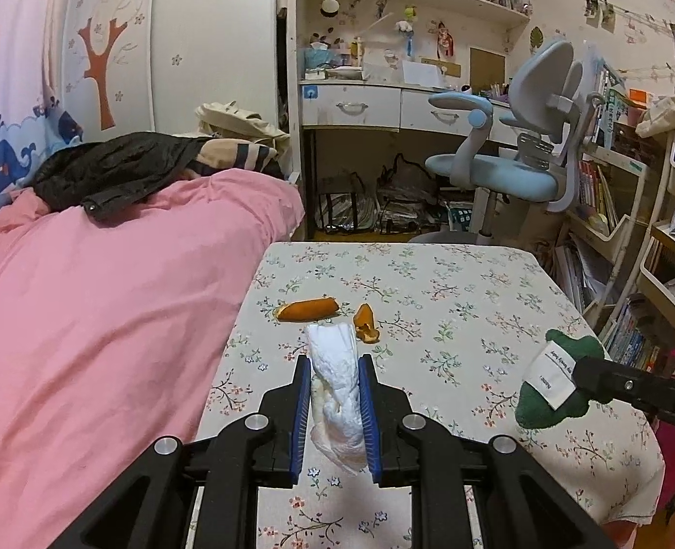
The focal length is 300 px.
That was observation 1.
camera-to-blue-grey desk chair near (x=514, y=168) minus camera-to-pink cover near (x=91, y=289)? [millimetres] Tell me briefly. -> Close to 384 mm.
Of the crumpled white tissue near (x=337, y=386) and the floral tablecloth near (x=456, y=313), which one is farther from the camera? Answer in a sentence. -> The floral tablecloth is the farther one.
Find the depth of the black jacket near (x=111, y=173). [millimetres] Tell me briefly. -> 615 mm.
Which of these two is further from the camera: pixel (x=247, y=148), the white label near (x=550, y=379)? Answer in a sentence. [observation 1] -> Pixel (x=247, y=148) is deeper.
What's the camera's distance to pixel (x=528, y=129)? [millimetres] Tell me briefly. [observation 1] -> Somewhere near 588 mm.
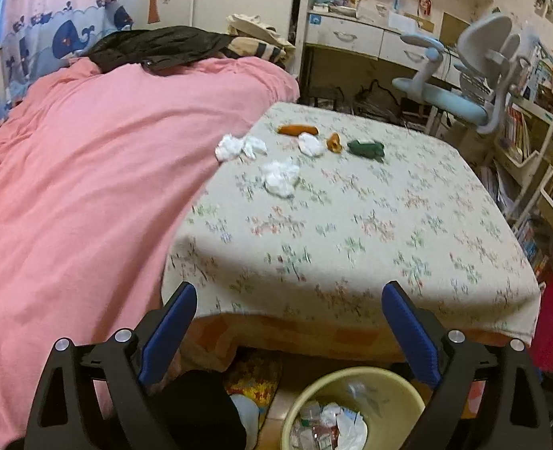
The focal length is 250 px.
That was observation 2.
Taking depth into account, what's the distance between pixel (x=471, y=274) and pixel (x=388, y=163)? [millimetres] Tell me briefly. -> Estimated: 247 mm.
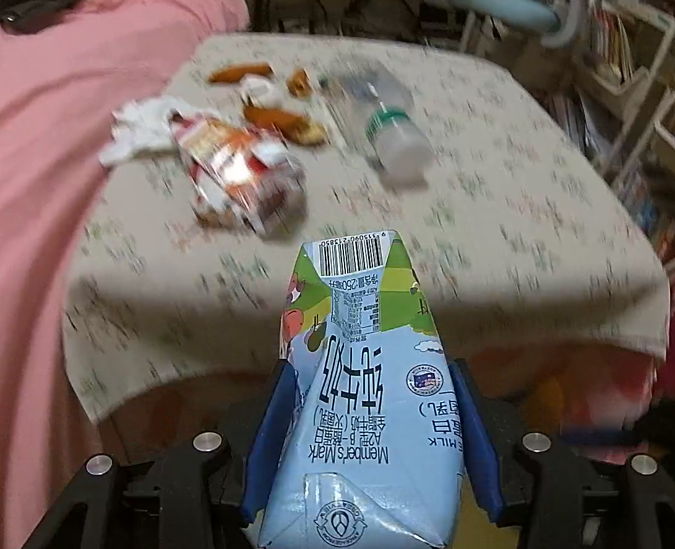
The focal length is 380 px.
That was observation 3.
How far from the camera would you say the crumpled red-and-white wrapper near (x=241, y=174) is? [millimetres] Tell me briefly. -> Estimated at 239 mm.
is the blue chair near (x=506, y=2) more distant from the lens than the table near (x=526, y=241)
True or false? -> True
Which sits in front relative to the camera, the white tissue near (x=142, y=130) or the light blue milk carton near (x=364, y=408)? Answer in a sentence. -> The nearer one is the light blue milk carton.
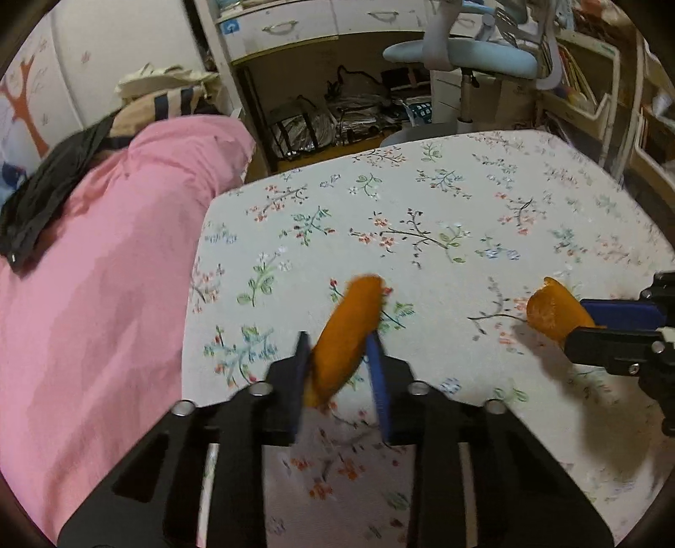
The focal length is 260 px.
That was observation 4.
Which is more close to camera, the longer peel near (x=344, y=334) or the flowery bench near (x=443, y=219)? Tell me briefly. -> The longer peel, it seems.
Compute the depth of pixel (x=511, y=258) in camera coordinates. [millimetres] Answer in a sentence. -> It's about 148 mm away.
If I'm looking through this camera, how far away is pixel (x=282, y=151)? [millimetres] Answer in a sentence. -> The depth is 1142 mm.
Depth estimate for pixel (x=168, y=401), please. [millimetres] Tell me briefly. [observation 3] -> Estimated at 312 mm.
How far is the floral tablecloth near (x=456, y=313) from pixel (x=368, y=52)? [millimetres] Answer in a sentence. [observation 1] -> That's roughly 1646 mm.
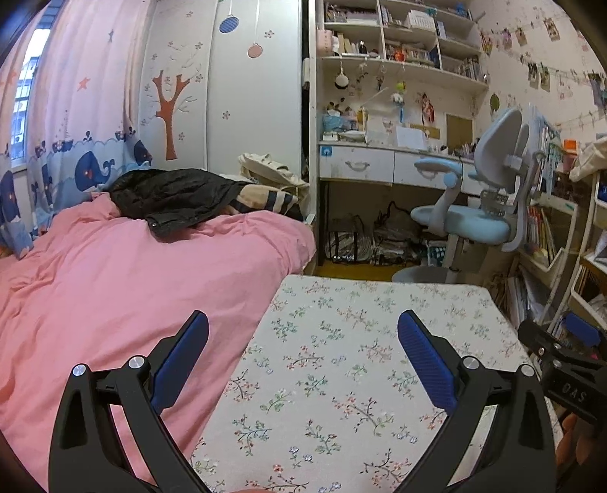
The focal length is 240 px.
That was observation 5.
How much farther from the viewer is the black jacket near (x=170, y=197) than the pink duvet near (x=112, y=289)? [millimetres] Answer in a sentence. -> That's about 450 mm.
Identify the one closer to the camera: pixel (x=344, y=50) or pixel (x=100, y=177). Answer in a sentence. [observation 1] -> Pixel (x=100, y=177) is closer.
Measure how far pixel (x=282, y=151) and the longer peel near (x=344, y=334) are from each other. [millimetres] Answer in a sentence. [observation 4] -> I'd say 1227 mm.
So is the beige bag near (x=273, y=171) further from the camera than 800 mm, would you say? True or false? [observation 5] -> True
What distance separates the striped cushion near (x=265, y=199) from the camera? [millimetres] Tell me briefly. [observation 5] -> 832 mm from the camera.
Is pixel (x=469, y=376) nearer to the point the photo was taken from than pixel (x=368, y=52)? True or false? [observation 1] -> True
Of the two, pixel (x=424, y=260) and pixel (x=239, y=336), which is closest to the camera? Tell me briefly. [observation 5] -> Pixel (x=239, y=336).
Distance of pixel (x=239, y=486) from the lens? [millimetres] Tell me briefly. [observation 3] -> Roughly 69 mm from the viewpoint.
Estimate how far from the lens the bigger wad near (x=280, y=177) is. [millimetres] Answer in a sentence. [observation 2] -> That's 290 mm.
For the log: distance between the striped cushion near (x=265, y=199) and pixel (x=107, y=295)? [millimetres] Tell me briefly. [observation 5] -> Close to 626 mm.
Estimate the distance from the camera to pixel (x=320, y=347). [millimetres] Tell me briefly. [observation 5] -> 342 mm, roughly.
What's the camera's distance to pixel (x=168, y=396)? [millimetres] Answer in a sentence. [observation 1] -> It's about 225 mm away.
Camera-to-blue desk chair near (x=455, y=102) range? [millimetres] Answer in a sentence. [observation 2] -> It's roughly 602 mm from the lens.
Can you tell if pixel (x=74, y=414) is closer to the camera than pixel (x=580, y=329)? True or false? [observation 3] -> True
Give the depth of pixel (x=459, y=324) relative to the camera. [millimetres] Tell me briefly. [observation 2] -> Roughly 231 mm from the viewpoint.
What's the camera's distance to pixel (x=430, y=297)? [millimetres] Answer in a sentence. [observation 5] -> It's roughly 457 mm from the lens.
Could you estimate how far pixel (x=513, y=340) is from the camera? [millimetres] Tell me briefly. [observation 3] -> 278 mm or so.
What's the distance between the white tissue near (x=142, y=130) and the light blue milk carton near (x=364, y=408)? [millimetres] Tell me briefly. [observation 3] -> Close to 301 mm.
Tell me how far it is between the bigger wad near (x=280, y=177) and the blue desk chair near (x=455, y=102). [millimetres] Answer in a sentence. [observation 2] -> The distance is about 772 mm.
